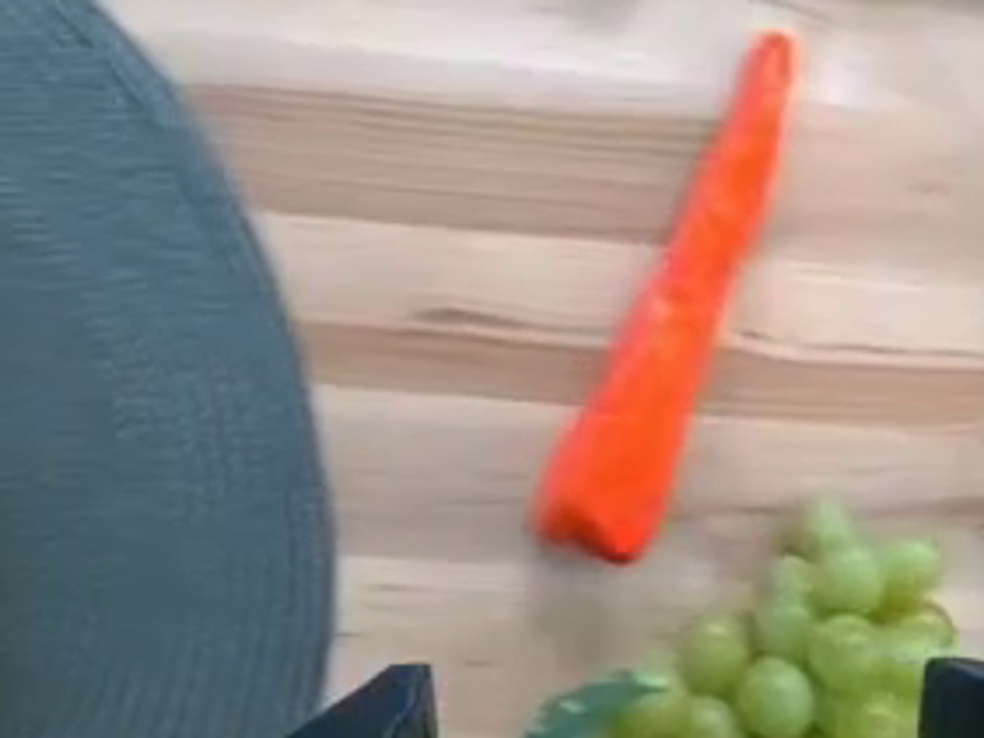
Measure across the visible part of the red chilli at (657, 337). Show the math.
Actual span ≈ 15.1 cm
Edges: (584, 550), (761, 37)
Span in the image = sqrt((761 - 584)^2 + (550 - 37)^2) = 543 px
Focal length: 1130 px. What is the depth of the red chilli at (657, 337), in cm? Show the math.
Depth = focal length * actual span / span in the image = 1130 * 15.1 / 543 = 31.4 cm
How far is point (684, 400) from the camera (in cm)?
29.4
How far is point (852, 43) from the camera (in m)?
0.318
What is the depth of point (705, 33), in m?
0.313
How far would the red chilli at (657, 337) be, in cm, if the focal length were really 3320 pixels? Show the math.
Depth = focal length * actual span / span in the image = 3320 * 15.1 / 543 = 92.3 cm
